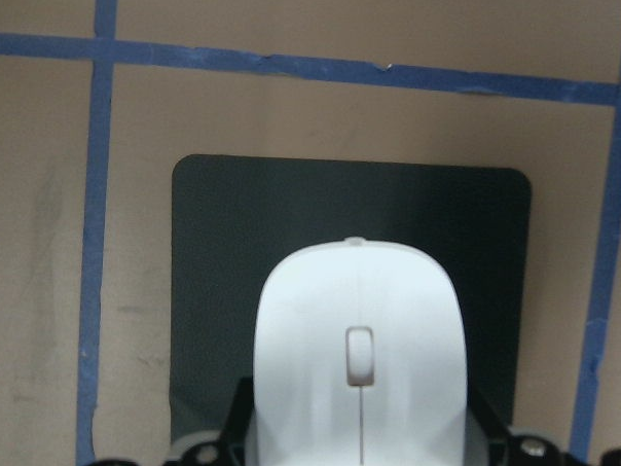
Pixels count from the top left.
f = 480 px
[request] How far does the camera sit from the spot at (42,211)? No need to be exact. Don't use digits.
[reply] twenty-three centimetres
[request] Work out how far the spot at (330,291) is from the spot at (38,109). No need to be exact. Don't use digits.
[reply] eighteen centimetres
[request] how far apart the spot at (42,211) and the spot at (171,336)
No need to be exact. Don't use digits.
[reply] nine centimetres
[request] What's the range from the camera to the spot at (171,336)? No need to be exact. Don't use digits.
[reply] twenty-three centimetres
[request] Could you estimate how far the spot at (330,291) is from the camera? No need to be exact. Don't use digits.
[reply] thirteen centimetres
